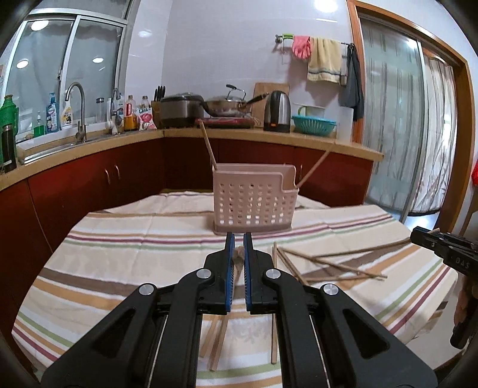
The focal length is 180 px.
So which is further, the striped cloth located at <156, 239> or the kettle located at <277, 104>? The kettle is further.
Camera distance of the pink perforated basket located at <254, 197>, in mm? That's 370 millimetres.
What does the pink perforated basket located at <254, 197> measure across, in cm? That'd be about 17.8 centimetres.
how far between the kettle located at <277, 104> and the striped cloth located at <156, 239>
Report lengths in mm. Straight line: 819 millimetres.
